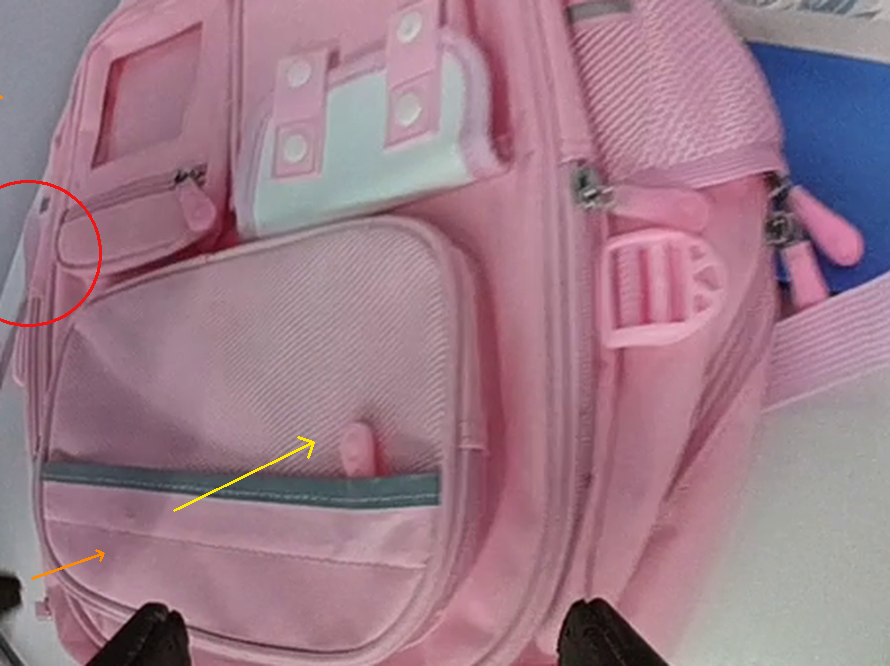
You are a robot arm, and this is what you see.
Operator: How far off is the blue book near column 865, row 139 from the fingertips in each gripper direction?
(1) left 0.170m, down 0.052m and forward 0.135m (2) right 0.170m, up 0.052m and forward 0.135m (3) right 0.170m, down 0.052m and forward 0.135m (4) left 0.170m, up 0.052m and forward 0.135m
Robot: 2
